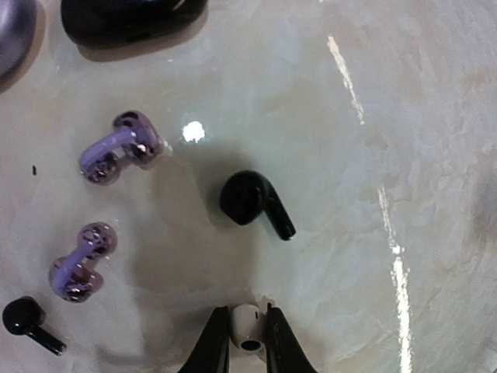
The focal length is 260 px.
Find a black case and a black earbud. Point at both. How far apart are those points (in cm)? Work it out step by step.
Black case: at (128, 17), depth ≈ 6.7 cm
Black earbud: at (255, 200), depth ≈ 8.3 cm
Difference in the image plane ≈ 7.1 cm
Depth difference = 8.3 − 6.7 = 1.6 cm
Total distance = √(difference in the image plane² + depth difference²) = √(7.1² + 1.6²) = 7.3 cm
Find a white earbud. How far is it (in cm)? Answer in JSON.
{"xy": [247, 326], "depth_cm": 8.5}
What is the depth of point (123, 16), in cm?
6.7
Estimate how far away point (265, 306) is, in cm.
9.8
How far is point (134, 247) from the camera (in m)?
0.088
